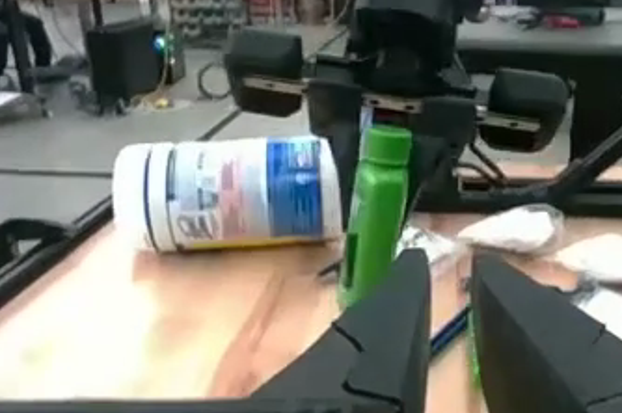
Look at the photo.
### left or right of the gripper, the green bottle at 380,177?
Left, as far as I can tell.

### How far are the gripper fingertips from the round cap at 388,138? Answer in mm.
The fingertips are 182 mm from the round cap at 388,138.

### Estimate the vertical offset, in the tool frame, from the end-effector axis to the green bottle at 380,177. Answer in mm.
The gripper's vertical error to the green bottle at 380,177, expressed in its own frame, is 45 mm down.

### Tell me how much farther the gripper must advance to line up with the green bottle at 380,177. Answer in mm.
171 mm.

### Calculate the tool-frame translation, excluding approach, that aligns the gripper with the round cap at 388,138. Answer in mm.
Aligning the claw with the round cap at 388,138 in the end effector's frame takes 15 mm left and 28 mm down.

